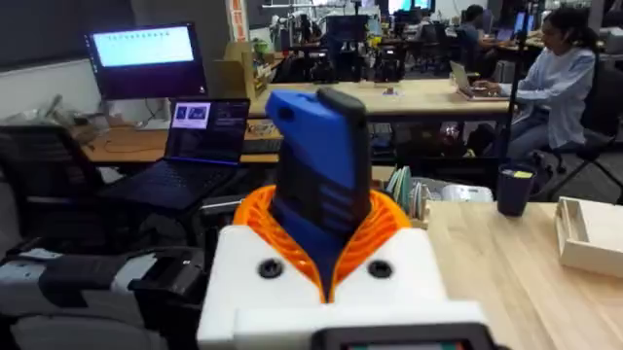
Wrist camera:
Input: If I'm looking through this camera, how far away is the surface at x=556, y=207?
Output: The surface at x=556, y=207 has a depth from the camera of 83.9 cm.
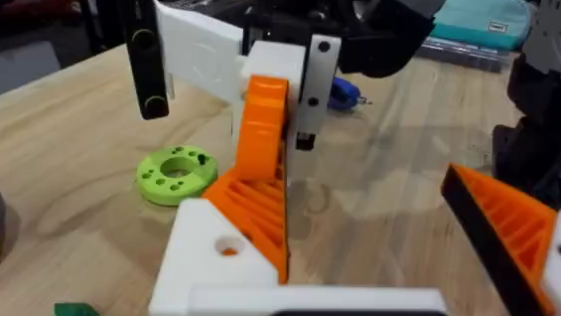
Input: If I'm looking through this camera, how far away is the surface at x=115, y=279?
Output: The surface at x=115, y=279 has a depth from the camera of 31.5 cm.
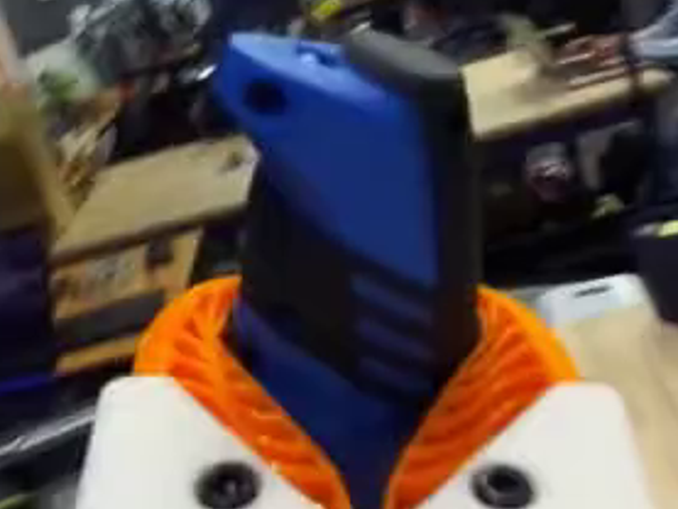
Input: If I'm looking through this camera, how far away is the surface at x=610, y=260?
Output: The surface at x=610, y=260 has a depth from the camera of 227.3 cm.
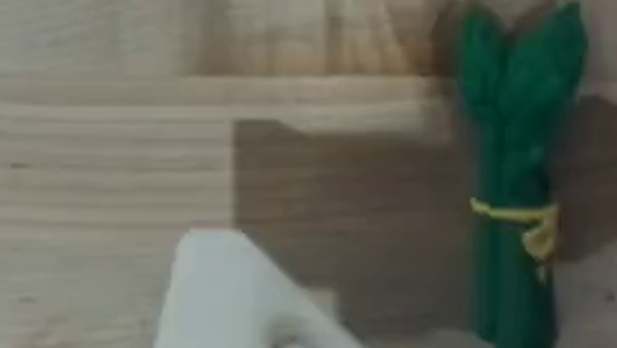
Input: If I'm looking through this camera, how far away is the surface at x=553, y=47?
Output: The surface at x=553, y=47 has a depth from the camera of 20.2 cm.
